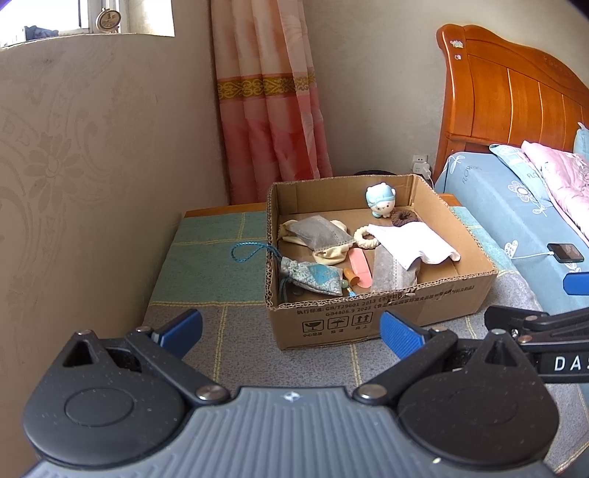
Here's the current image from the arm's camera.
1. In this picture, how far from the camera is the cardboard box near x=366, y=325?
0.262 metres.
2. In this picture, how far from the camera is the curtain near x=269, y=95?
0.714 metres.
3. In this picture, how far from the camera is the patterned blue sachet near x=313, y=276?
0.307 metres.
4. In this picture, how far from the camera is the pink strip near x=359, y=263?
0.347 metres.
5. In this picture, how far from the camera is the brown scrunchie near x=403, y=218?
0.418 metres.
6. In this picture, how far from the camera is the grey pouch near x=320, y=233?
0.364 metres.
